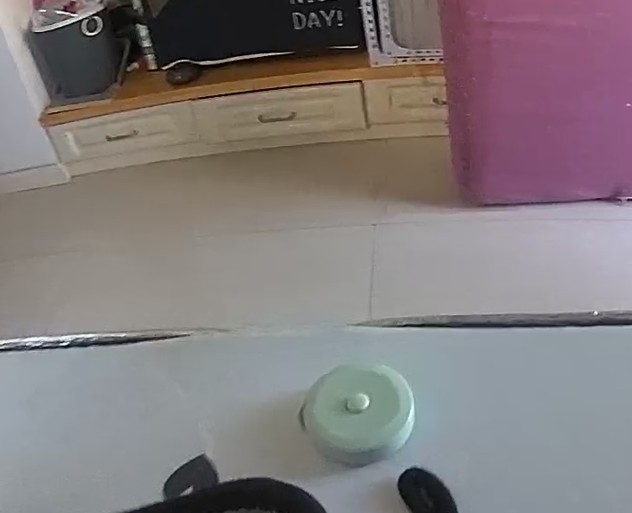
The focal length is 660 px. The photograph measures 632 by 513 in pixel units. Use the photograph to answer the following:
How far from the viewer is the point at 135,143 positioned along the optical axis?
77.32 inches

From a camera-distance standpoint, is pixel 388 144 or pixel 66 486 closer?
pixel 66 486

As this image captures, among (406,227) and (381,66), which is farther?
(381,66)

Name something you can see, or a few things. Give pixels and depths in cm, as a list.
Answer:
- round pale green case (358, 415): 28.6 cm

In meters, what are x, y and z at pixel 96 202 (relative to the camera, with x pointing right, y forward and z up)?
(-0.652, 1.918, 0.179)

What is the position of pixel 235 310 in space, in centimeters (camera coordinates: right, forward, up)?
(-17.8, 146.4, -11.7)

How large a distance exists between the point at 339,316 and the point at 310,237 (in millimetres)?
281

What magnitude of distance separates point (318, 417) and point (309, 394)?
1.4 cm

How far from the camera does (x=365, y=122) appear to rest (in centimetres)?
184.1

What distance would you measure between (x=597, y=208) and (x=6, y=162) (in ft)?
5.898

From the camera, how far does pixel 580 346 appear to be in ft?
1.015

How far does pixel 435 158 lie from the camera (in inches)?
70.24

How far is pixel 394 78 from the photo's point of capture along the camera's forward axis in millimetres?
1746

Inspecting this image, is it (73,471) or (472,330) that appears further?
(472,330)

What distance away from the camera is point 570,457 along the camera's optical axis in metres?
0.263

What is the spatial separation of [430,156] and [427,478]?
1.600 m

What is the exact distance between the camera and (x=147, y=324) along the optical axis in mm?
1479

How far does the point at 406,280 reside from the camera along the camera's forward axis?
1445 mm
